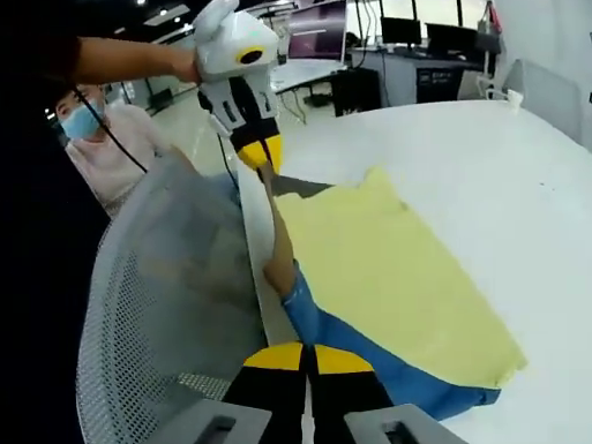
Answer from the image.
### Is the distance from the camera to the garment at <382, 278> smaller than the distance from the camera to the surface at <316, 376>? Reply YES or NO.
NO.

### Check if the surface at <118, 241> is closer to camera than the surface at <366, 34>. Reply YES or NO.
YES.

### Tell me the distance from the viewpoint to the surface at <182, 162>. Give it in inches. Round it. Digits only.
13

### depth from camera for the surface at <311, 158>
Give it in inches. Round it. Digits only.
20

